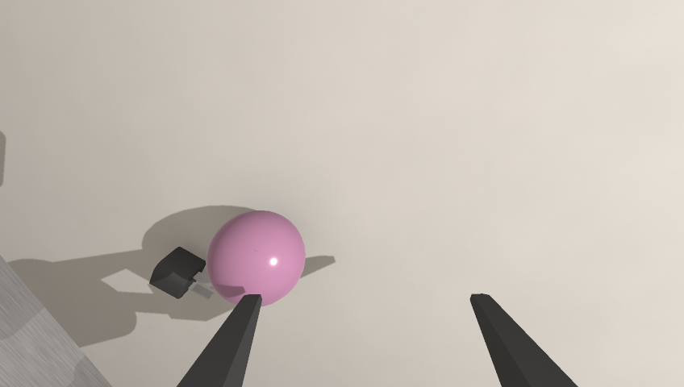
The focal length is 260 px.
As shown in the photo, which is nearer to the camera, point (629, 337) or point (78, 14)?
point (78, 14)

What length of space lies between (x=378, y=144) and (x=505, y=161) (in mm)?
70

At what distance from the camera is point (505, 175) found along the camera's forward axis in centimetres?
14.7

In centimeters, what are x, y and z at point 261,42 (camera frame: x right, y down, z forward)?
(-4.2, -8.0, 13.8)

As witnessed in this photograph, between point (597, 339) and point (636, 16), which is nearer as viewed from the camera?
point (636, 16)

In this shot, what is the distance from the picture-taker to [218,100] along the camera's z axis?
15.4 cm

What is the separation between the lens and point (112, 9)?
0.466ft

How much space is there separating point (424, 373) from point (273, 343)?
13.2 cm

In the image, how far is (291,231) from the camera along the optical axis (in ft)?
0.50

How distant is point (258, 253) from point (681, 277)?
0.25 metres

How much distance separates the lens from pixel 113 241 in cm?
21.1

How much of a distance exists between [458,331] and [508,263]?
0.07m

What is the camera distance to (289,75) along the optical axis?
0.14m

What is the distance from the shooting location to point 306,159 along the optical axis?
0.16 metres

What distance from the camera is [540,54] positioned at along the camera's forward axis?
123mm

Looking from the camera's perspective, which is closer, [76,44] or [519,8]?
[519,8]

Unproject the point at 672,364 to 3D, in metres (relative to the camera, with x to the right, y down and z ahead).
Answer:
(0.229, 0.118, 0.181)

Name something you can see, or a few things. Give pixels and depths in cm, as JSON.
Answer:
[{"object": "ball", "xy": [256, 257], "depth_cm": 13.2}, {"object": "plug", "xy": [181, 274], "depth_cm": 18.3}]
